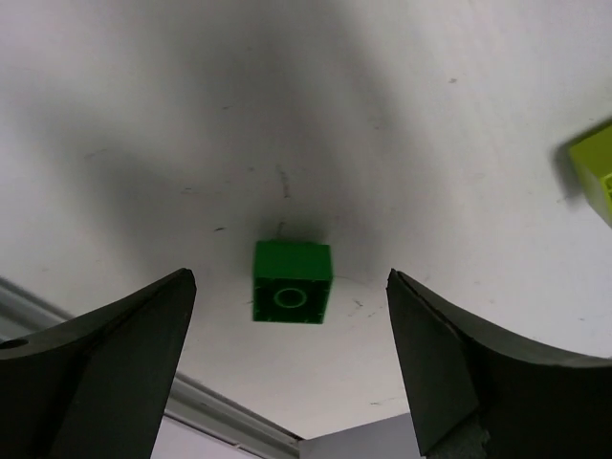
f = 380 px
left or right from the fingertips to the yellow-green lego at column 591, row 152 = right
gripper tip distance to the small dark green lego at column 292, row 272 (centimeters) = 0.3
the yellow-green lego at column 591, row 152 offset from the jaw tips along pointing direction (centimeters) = 2.0
